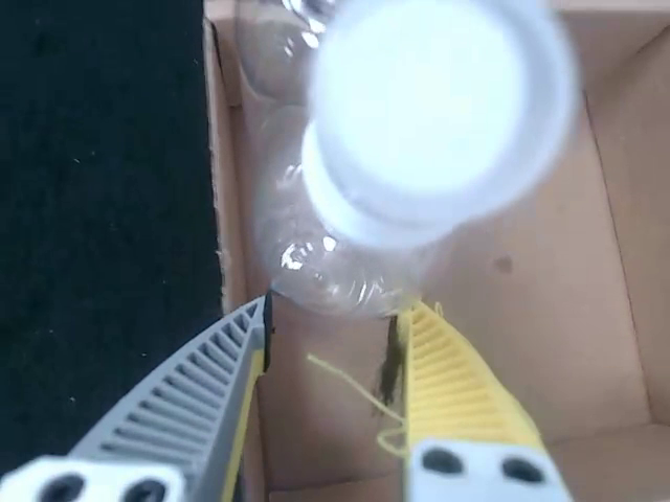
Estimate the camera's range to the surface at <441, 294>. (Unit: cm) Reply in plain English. The distance between the lens and the surface at <441, 294> is 18.9 cm.
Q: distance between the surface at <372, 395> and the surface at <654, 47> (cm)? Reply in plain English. The vector from the surface at <372, 395> to the surface at <654, 47> has a length of 16.2 cm.
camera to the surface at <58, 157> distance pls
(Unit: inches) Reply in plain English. The depth of the surface at <58, 157> is 7.2 in.
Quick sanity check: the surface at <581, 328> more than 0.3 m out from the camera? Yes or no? No.
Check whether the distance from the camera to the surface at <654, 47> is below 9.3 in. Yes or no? Yes.
